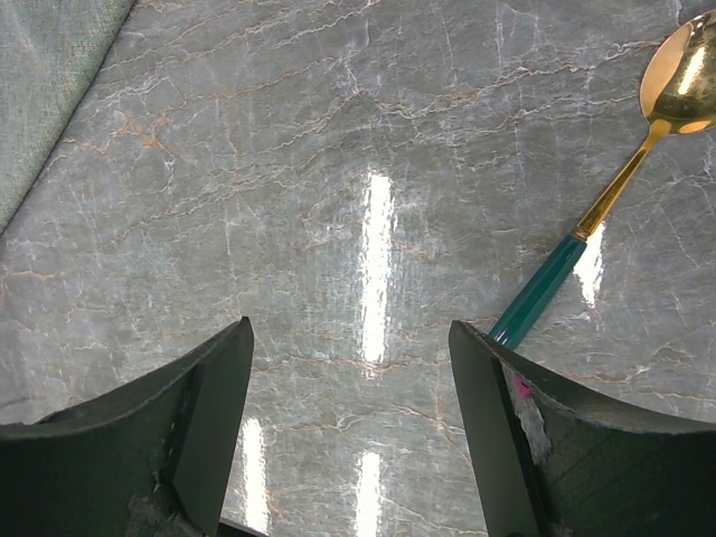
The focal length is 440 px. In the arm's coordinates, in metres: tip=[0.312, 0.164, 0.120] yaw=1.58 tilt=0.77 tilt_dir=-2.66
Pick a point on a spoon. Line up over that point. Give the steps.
Spoon: at (677, 95)
Going straight down, the gripper lands at: (427, 271)
Gap right in the image ≈ 0.104 m
Gap up in the image ≈ 0.083 m
Image right, in the arm's axes = (cos(yaw), sin(yaw)) = (cos(1.58), sin(1.58)) = (-0.009, 1.000)
Image up, in the arm's axes = (-sin(yaw), cos(yaw)) = (-1.000, -0.009)
Move = gap right × image right + gap up × image up = 0.104 × (-0.009, 1.000) + 0.083 × (-1.000, -0.009) = (-0.084, 0.103) m
Target = tip + move = (0.312, 0.164) + (-0.084, 0.103) = (0.228, 0.267) m
Distance to move = √((-0.084)² + 0.103²) = 0.133 m
Lined up before moving (within 0.02 m)? 0.133 ≥ 0.02, so no
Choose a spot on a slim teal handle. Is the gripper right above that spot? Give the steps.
Slim teal handle: at (535, 295)
Going straight down, the gripper lands at: (427, 271)
Gap right in the image ≈ 0.057 m
Gap up in the image ≈ -0.006 m
Image right, in the arm's axes = (cos(yaw), sin(yaw)) = (cos(1.58), sin(1.58)) = (-0.009, 1.000)
Image up, in the arm's axes = (-sin(yaw), cos(yaw)) = (-1.000, -0.009)
Move = gap right × image right + gap up × image up = 0.057 × (-0.009, 1.000) + (-0.006) × (-1.000, -0.009) = (0.005, 0.057) m
Target = tip + move = (0.312, 0.164) + (0.005, 0.057) = (0.317, 0.221) m
Distance to move = √(0.005² + 0.057²) = 0.057 m
Lined up (within 0.02 m)? 0.057 ≥ 0.02, so no
